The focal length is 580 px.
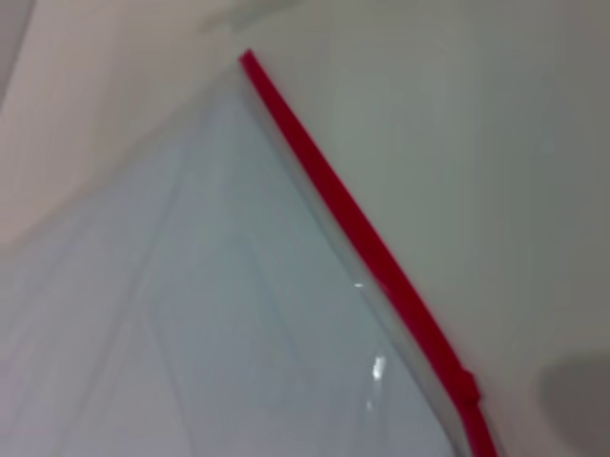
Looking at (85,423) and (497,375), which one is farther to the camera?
(85,423)

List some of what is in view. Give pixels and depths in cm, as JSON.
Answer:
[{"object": "zipper", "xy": [353, 224], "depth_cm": 28.6}, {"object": "bag", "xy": [210, 324], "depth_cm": 30.9}, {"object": "small red bump", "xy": [464, 387], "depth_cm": 23.0}]

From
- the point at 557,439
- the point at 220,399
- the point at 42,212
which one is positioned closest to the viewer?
the point at 557,439

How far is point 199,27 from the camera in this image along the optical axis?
1.377 feet

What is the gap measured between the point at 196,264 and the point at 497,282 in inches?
6.52

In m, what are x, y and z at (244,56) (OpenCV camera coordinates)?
(-0.035, -0.114, 0.382)

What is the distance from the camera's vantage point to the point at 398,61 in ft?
1.028

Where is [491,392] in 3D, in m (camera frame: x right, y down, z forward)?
(0.074, 0.063, 0.226)

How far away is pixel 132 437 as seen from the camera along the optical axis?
30.7 centimetres

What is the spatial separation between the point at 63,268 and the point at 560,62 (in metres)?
0.318

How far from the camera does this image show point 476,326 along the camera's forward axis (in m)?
0.239

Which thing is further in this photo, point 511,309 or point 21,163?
point 21,163

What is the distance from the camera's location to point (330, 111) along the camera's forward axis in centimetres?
32.4

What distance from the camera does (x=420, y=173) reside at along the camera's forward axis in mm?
279

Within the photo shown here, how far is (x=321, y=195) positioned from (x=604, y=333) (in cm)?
14.5

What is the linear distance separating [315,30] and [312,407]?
0.727 ft

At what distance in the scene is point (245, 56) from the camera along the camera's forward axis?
38.1cm

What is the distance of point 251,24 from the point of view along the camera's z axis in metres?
0.390
